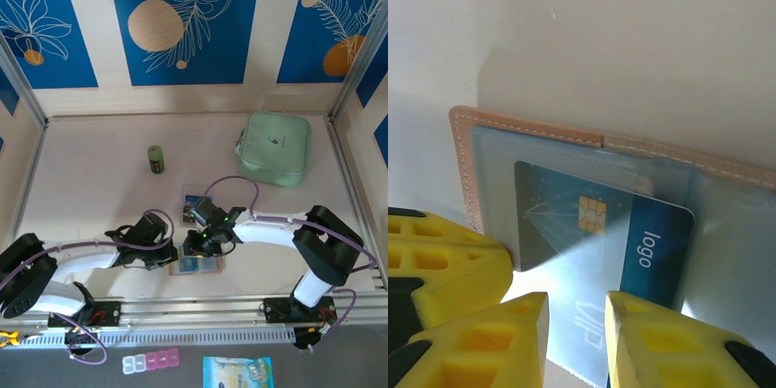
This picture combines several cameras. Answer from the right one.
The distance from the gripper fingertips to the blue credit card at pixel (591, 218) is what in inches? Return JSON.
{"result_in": 1.1}
